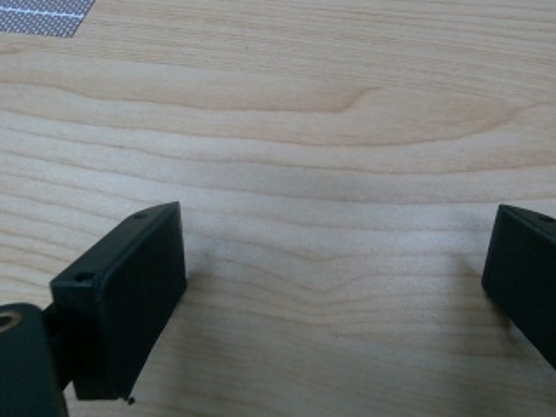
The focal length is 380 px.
(1) Camera-wise, the wooden table at <346, 131> or the spot at <501, 261>, which is closer?
Solution: spot at <501, 261>
(2) What's the distance to the spot at <324, 33> from the camera position in cm? Just the number.
Solution: 18.7
(3) Which of these two is further from the camera: the spot at <508, 311>, the spot at <463, 117>?
Solution: spot at <463, 117>
(4) How far does the wooden table at <346, 131> sit from the spot at <463, 117> in cm? Just the number.
Solution: 5.1
(5) Work out how far the spot at <463, 202> is from the spot at <284, 179>. Use cm. Just the number.
Solution: 7.0
(6) What's the depth of the spot at <463, 202> in this frame in cm? Just the number.
Solution: 14.2
